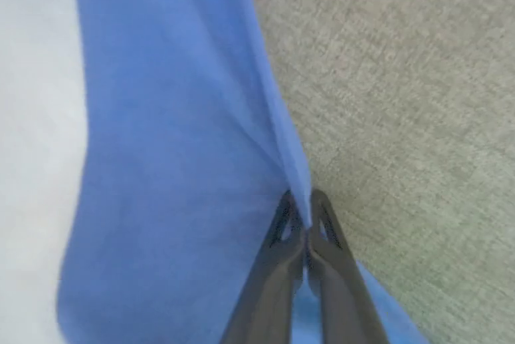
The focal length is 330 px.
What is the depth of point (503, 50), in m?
0.081
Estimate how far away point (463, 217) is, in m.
0.089
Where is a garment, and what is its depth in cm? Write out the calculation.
Position in the image: (196, 160)
Edge pixels: (84, 166), (307, 171)
Size in pixels = √((307 - 84)² + (171 - 166)²) = 223 px
Actual size ≈ 6.4 cm
Depth = focal length × actual size / size in pixels = 330 × 6.4 / 223 = 9.5 cm
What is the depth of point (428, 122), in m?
0.085
